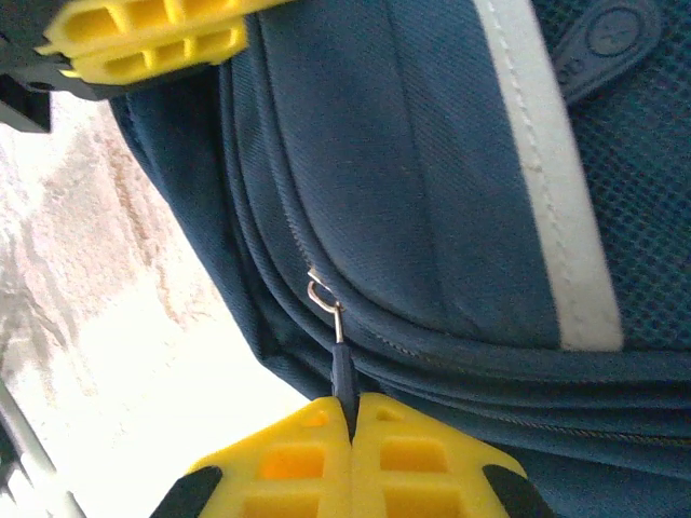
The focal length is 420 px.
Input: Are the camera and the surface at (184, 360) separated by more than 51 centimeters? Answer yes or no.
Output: no
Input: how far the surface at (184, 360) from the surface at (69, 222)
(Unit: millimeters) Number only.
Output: 136
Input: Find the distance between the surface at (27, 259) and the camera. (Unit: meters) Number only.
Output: 0.311
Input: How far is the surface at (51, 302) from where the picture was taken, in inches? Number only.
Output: 11.7
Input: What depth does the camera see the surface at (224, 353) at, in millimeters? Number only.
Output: 223
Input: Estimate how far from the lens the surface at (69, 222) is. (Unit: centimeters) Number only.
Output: 28.5
